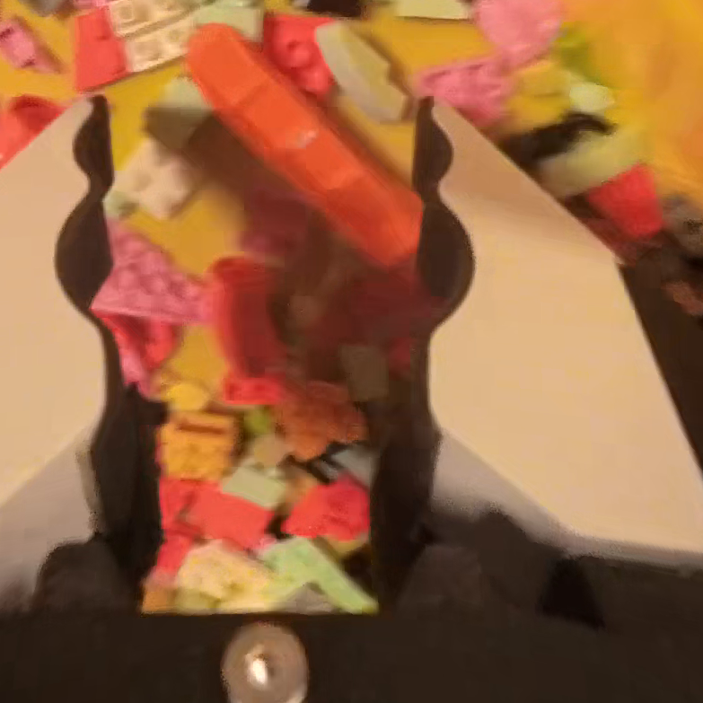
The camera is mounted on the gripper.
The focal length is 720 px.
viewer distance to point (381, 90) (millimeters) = 150
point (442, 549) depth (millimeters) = 68
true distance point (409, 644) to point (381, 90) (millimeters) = 119
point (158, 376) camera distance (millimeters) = 194
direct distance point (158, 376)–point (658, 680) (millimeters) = 154
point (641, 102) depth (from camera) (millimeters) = 153
